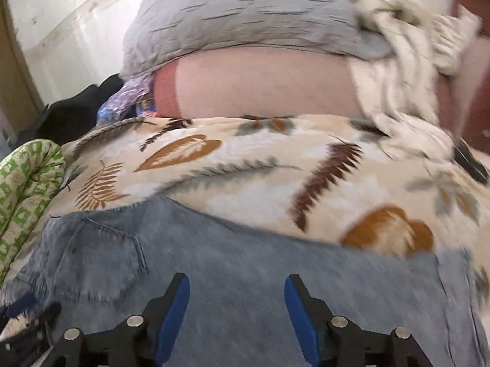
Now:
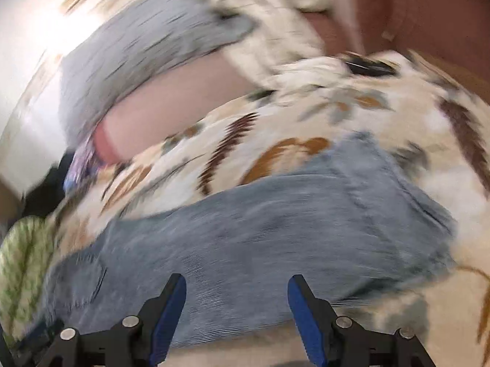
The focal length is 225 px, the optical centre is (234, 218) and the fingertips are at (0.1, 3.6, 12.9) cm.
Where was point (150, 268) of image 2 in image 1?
[226, 306]
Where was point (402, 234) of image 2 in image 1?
[462, 362]
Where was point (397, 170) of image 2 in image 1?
[474, 301]
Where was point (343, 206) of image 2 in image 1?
[437, 322]
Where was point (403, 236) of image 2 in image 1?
[462, 364]
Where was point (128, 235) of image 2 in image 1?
[192, 237]
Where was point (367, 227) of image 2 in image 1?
[446, 349]
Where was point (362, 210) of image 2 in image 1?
[447, 331]
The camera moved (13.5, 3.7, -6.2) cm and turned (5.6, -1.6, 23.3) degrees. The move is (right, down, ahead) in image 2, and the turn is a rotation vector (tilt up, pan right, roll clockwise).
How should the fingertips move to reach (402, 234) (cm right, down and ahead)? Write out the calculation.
In image 1: (462, 362)
Lens distortion: too large to triangulate
Estimated depth ≈ 13.9 cm
Right of the camera ≈ 13.0 cm
Down from the camera ≈ 1.2 cm
Offset = (right, down, depth) - fingertips = (13.0, 1.2, 13.9) - (0.1, 3.6, 12.9) = (12.9, -2.4, 1.0) cm
If I closed now, would that point be between the fingertips? no
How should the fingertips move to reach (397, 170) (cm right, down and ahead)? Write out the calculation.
In image 1: (474, 301)
Lens distortion: too large to triangulate
Estimated depth ≈ 17.6 cm
Right of the camera ≈ 16.1 cm
Down from the camera ≈ -4.8 cm
Offset = (right, down, depth) - fingertips = (16.1, -4.8, 17.6) - (0.1, 3.6, 12.9) = (16.0, -8.4, 4.7) cm
If I closed now, would that point be between the fingertips? no
